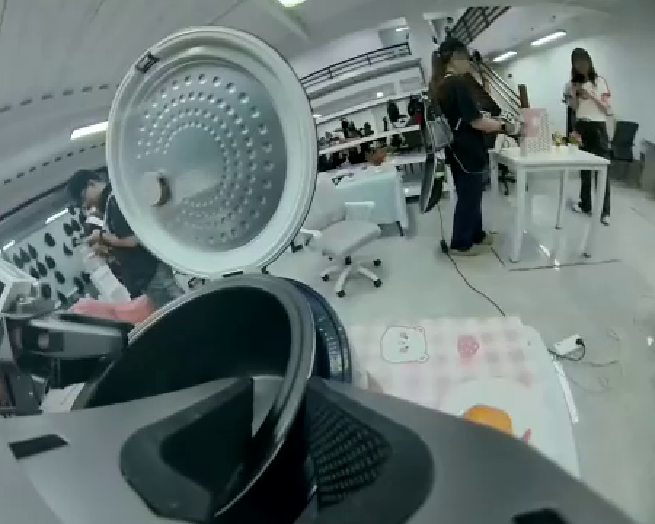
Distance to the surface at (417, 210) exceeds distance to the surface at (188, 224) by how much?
Roughly 100.3 in.
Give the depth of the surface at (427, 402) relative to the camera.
Roughly 10.6 in.
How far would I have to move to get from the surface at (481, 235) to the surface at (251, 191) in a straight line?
Roughly 83.4 in.
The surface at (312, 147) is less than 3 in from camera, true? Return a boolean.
False
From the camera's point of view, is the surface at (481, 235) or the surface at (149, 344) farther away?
The surface at (481, 235).
